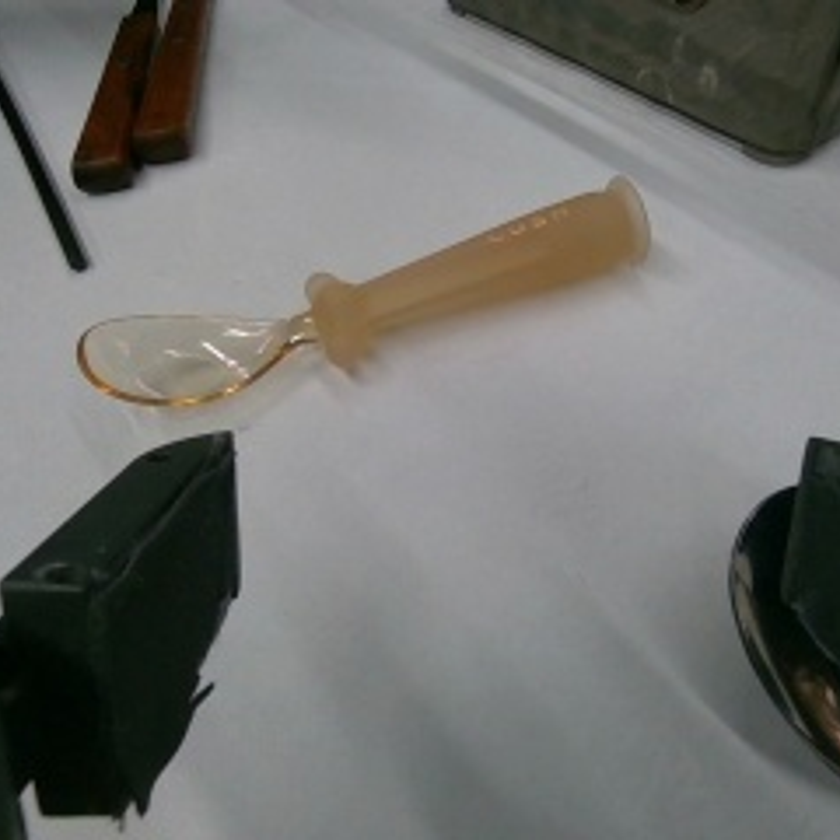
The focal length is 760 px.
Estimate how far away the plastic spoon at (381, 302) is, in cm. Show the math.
Physical span ≈ 13.1 cm
Edges: (92, 383), (644, 229)
Apparent span = sqrt((644 - 92)^2 + (383 - 229)^2) = 573 px
Depth = focal length * physical span / apparent span = 760 * 13.1 / 573 = 17.4 cm
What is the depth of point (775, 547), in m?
0.12
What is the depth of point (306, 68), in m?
0.26
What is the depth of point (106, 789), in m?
0.06
